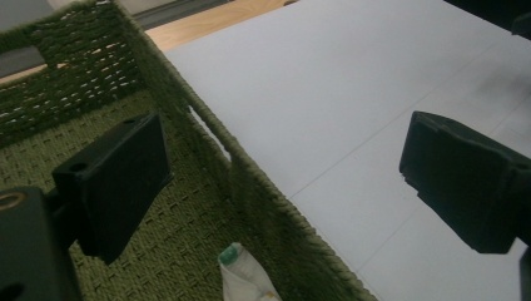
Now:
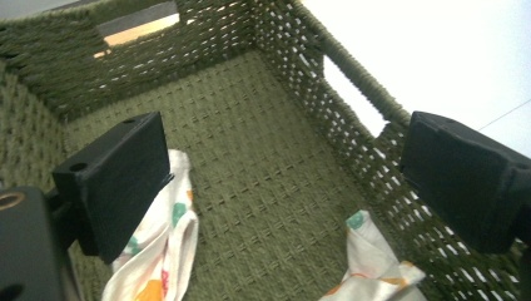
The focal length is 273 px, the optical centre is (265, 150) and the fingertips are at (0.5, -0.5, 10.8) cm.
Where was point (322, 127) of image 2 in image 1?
[205, 160]
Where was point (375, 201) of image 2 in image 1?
[256, 230]
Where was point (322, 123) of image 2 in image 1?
[204, 156]
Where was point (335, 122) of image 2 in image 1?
[209, 155]
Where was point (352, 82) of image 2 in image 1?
[202, 119]
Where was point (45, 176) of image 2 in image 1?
out of view
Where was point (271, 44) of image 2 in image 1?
[152, 84]
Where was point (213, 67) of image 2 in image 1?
[99, 108]
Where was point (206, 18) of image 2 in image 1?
[80, 61]
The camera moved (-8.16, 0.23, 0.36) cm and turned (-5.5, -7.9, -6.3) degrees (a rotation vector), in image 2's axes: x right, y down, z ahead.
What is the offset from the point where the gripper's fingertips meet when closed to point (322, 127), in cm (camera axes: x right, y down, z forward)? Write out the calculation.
Match in image 1: (205, 160)
Lens distortion: small
With the camera's turn undone = (205, 160) rotated by (5.5, 7.9, 6.3) degrees = (244, 129)
Shift in x = 244 - 322 = -78 px
Pixels from centre = 244 - 265 = -21 px
Depth = (focal length · move right - pixels from centre · move ahead) / shift = (273 · (-8.16) - (-21) · 0.36) / (-78) = (-2227.68 - (-7.56)) / (-78) = -2220.12 / (-78) = 28.5 cm
Right of the camera = (x - centre x) · depth / focal length = (322 - 265) · 28.5 / 273 = 6.0 cm
Down from the camera = (y - centre y) · depth / focal length = (127 - 150) · 28.5 / 273 = -2.4 cm
Offset = (right, down, depth) - fingertips = (6.0, -2.4, 28.5) - (0.5, -0.5, 10.8) = (5.5, -1.9, 17.7) cm
If I closed now, would that point be between the fingertips? no
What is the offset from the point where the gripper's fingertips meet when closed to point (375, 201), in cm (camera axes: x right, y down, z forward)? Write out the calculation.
Match in image 1: (256, 230)
Lens distortion: small
With the camera's turn undone = (256, 230) rotated by (5.5, 7.9, 6.3) degrees = (286, 203)
Shift in x = 286 - 375 = -89 px
Pixels from centre = 286 - 265 = 21 px
Depth = (focal length · move right - pixels from centre · move ahead) / shift = (273 · (-8.16) - 21 · 0.36) / (-89) = (-2227.68 - 7.56) / (-89) = -2235.24 / (-89) = 25.1 cm
Right of the camera = (x - centre x) · depth / focal length = (375 - 265) · 25.1 / 273 = 10.1 cm
Down from the camera = (y - centre y) · depth / focal length = (201 - 150) · 25.1 / 273 = 4.7 cm
Offset = (right, down, depth) - fingertips = (10.1, 4.7, 25.1) - (0.5, -0.5, 10.8) = (9.6, 5.2, 14.3) cm
If I closed now, would that point be between the fingertips? no
